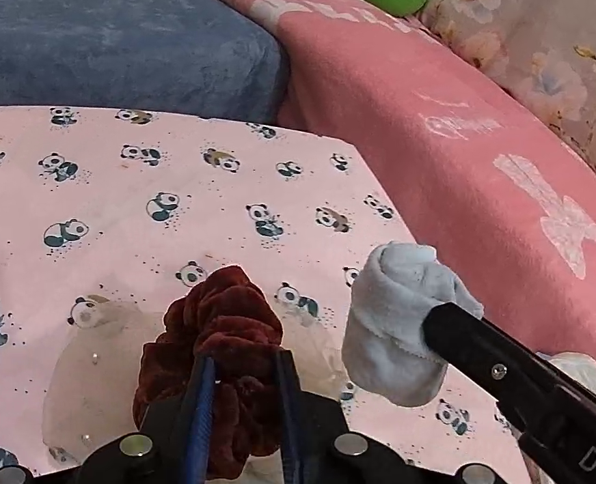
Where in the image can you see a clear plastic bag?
(85, 379)

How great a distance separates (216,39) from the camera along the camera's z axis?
0.635 meters

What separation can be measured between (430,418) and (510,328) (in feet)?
0.961

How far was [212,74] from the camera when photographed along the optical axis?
2.093 ft

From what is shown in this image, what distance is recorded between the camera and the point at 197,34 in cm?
61.9

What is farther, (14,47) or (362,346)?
(14,47)

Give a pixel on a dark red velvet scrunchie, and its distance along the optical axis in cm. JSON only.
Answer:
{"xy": [221, 332], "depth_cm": 13.3}

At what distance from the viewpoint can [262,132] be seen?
0.452 m

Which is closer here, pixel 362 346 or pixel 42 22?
pixel 362 346

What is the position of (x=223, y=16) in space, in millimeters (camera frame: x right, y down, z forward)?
(-128, -423, 698)

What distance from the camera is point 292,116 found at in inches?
29.79

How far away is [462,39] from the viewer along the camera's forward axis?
1.099 metres

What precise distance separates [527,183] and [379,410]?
1.618 ft

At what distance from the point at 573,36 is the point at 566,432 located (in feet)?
3.812

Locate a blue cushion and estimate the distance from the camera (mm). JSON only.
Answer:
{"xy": [57, 38], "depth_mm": 450}

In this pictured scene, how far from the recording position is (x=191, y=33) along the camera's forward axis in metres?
0.613

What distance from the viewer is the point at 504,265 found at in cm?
51.1

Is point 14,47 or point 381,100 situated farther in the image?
point 381,100

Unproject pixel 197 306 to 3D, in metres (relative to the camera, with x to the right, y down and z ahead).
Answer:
(-0.036, 0.024, 0.149)

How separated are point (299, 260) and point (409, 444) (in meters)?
0.167
